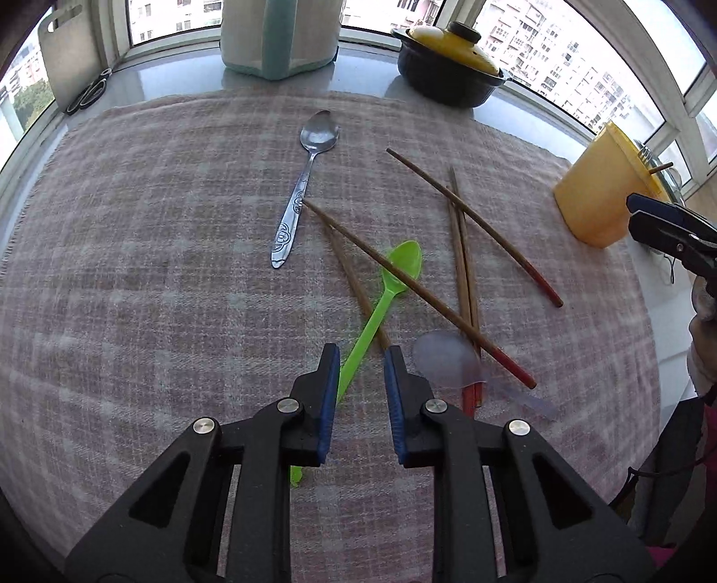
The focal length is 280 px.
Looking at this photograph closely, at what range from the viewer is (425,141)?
0.263 meters

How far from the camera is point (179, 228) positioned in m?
0.167

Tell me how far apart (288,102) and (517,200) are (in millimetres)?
272

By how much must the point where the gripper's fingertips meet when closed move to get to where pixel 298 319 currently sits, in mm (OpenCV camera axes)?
(-37, -13, 33)

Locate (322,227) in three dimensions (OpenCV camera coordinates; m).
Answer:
(-0.026, -0.040, 0.192)

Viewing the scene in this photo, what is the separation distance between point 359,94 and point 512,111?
0.335 meters

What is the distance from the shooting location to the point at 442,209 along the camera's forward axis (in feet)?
0.741

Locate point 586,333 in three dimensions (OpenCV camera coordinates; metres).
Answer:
(0.240, 0.053, 0.216)

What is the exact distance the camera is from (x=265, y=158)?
0.207 metres

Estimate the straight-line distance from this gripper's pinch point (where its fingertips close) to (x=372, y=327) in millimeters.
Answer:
39

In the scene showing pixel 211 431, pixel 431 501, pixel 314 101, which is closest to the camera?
pixel 211 431

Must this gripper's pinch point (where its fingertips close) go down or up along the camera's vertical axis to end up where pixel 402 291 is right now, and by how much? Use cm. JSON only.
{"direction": "up", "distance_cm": 3.0}

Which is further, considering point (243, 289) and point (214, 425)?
point (243, 289)

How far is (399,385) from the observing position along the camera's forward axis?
8.9 centimetres

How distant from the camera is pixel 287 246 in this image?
18.0 cm

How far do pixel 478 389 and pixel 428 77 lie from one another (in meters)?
0.368

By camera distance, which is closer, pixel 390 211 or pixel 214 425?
pixel 214 425

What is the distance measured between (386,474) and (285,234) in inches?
6.64

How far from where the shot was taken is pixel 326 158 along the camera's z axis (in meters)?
0.220

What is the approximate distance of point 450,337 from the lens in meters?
0.180

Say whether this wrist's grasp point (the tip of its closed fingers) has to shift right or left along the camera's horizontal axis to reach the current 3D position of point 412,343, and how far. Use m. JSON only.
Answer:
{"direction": "right", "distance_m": 0.035}

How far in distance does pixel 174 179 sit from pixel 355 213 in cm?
15.6

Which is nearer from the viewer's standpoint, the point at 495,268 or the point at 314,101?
the point at 495,268

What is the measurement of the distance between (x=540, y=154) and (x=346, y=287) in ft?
1.301

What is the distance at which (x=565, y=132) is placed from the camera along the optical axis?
476 mm

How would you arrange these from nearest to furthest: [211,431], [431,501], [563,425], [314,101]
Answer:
1. [211,431]
2. [431,501]
3. [563,425]
4. [314,101]

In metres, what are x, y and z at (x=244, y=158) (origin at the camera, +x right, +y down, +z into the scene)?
(-0.097, -0.106, 0.203)
